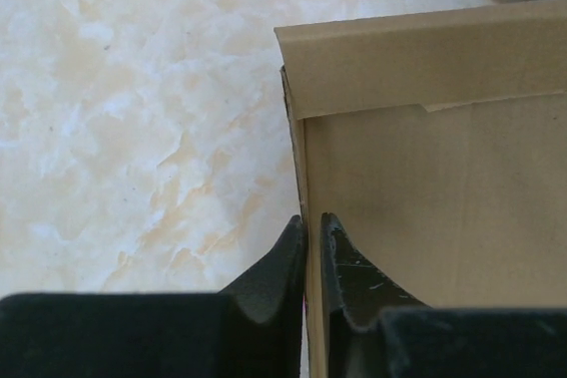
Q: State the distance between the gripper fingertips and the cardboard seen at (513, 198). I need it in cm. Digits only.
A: 7.3
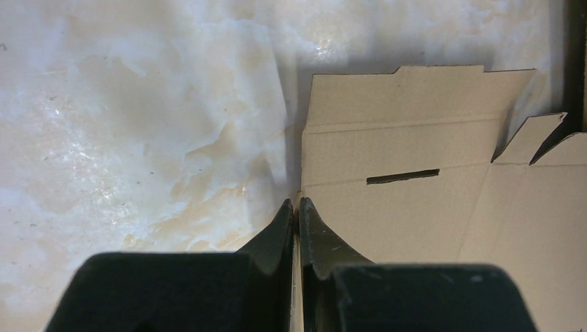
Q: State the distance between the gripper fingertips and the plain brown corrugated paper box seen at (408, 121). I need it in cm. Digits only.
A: 8.3
